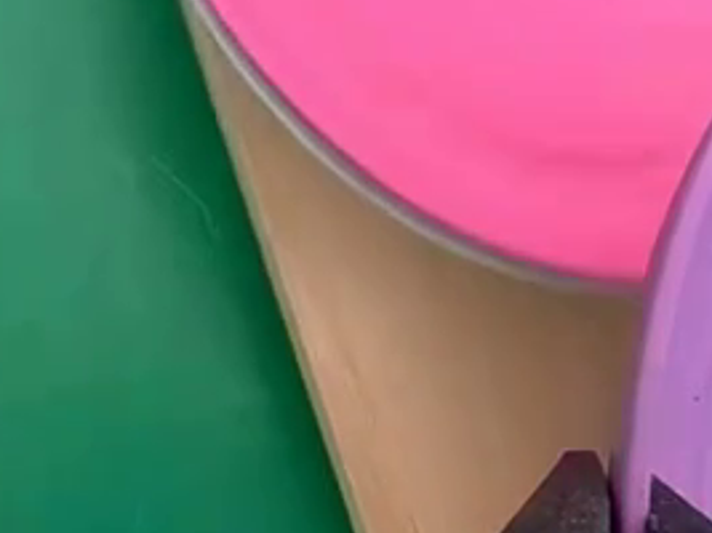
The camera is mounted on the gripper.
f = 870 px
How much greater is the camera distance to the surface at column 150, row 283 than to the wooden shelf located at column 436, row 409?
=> Just about 0.038 m.
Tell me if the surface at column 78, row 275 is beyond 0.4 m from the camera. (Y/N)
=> N
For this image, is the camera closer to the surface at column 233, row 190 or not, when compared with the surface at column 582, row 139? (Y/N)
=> N
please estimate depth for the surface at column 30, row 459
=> Close to 0.207 m.
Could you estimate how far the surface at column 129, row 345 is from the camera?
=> 0.217 m from the camera.
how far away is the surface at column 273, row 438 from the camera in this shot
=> 0.220 m, roughly.
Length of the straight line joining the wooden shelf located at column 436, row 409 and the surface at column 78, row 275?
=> approx 0.092 m
